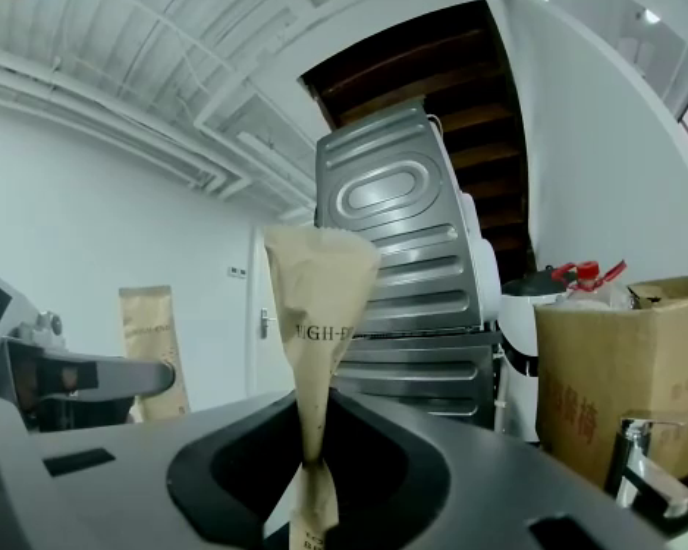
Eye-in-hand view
Euclidean distance pixel (493, 280) to pixel (502, 191) (cm)	141.4
camera range gap pixel (185, 112) over pixel (166, 313) (cm)	108.1
pixel (493, 280) z distance from camera (cm)	54.1
pixel (166, 313) → pixel (185, 112) length (cm)	200.9
pixel (203, 132) distance from viewpoint (cm)	135.6
viewer distance to pixel (179, 386) (cm)	15.2
point-to-point distance pixel (203, 132)–pixel (179, 386) (cm)	196.1
depth at pixel (335, 258) (cm)	8.2
